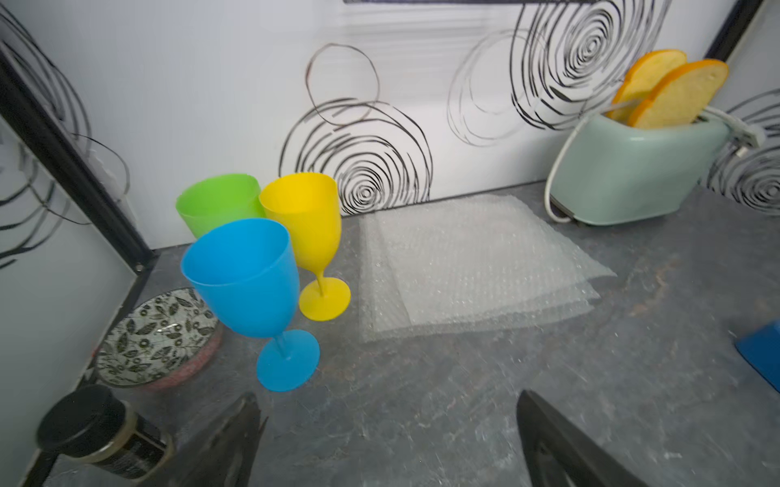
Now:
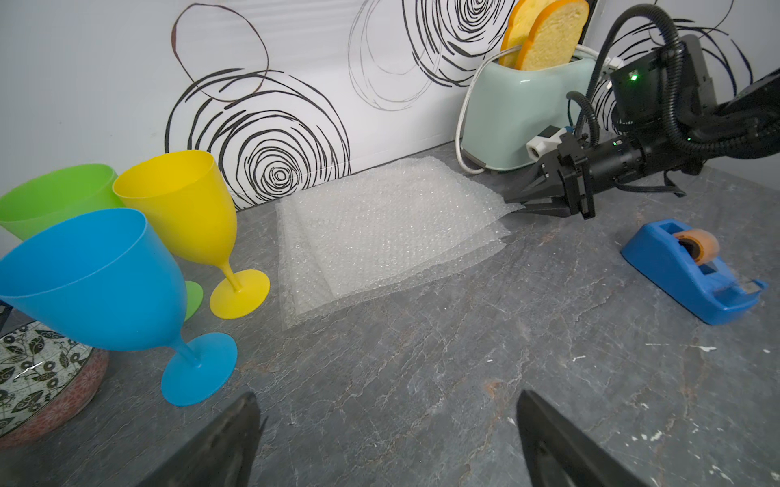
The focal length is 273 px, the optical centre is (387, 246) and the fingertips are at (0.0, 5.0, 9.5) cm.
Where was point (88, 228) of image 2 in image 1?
[242, 232]
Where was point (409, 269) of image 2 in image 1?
[485, 311]
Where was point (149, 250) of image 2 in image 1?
[287, 262]
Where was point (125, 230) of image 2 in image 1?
[273, 242]
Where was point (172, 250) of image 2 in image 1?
[296, 261]
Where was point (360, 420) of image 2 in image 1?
[426, 452]
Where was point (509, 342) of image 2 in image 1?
[589, 415]
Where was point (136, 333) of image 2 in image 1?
[262, 325]
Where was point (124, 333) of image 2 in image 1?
[255, 323]
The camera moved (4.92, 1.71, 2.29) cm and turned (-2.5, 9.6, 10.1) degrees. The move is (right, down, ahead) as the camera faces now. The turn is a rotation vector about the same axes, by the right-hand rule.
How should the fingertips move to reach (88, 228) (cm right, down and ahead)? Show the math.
In image 1: (242, 232)
Lens distortion: small
Without the rotation = (242, 232) rotated by (2.5, -9.6, -10.1) degrees = (176, 251)
Parallax in x = 176 - 88 = 88 px
Pixels from centre = 176 - 387 = -211 px
Depth = (focal length * move right - pixels from centre * move ahead) / parallax = (273 * 4.92 - (-211) * 2.29) / 88 = (1343.16 - (-483.19)) / 88 = 1826.35 / 88 = 20.8 cm
Right of the camera = (x - centre x) * depth / focal length = (88 - 387) * 20.8 / 273 = -22.8 cm
Down from the camera = (y - centre y) * depth / focal length = (228 - 246) * 20.8 / 273 = -1.4 cm
Offset = (right, down, depth) - fingertips = (-22.8, -1.4, 20.8) - (0.0, 5.0, 9.5) = (-22.8, -6.4, 11.3) cm
Would closing now pinch that exact spot? no
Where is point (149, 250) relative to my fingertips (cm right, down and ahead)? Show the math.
In image 1: (287, 262)
Lens distortion: small
Without the rotation = (287, 262) rotated by (2.5, -9.6, -10.1) degrees = (236, 274)
Parallax in x = 236 - 149 = 87 px
Pixels from centre = 236 - 387 = -151 px
Depth = (focal length * move right - pixels from centre * move ahead) / parallax = (273 * 4.92 - (-151) * 2.29) / 87 = (1343.16 - (-345.79)) / 87 = 1688.95 / 87 = 19.4 cm
Right of the camera = (x - centre x) * depth / focal length = (149 - 387) * 19.4 / 273 = -16.9 cm
Down from the camera = (y - centre y) * depth / focal length = (250 - 246) * 19.4 / 273 = 0.3 cm
Offset = (right, down, depth) - fingertips = (-16.9, 0.3, 19.4) - (0.0, 5.0, 9.5) = (-16.9, -4.7, 9.9) cm
Would closing now pinch that exact spot? no
